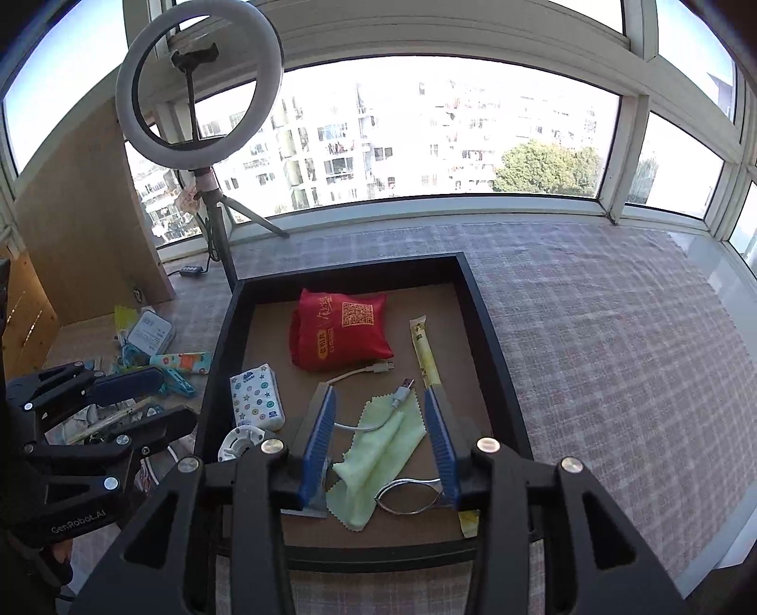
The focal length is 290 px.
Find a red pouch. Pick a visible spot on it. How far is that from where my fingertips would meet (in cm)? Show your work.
Where the fingertips would meet: at (382, 394), depth ≈ 12.9 cm
Red pouch: at (335, 329), depth ≈ 32.0 cm
Ahead = object depth - fingertip depth = 32.0 - 12.9 = 19.1 cm
Right of the fingertips ≈ -5.0 cm
Down from the fingertips ≈ -2.0 cm
Straight-line distance = √(ahead² + right² + down²) = √(19.1² + (-5.0)² + (-2.0)²) = 19.8 cm
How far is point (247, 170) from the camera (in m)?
0.462
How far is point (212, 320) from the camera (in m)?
0.407
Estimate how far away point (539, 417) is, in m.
0.272
